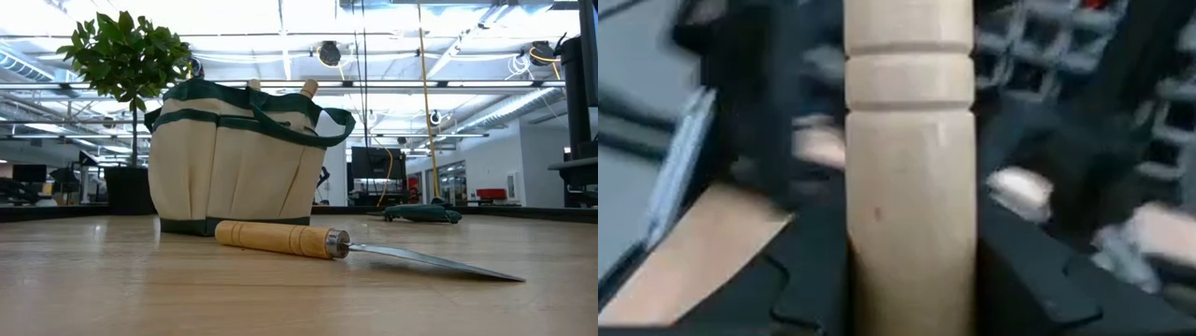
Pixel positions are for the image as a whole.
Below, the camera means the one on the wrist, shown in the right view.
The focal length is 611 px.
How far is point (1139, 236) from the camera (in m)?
0.62
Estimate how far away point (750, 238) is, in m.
0.58
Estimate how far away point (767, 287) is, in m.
0.07
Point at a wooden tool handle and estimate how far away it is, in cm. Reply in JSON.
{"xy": [906, 36], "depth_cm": 7.5}
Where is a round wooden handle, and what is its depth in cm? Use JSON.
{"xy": [906, 188], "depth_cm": 7.4}
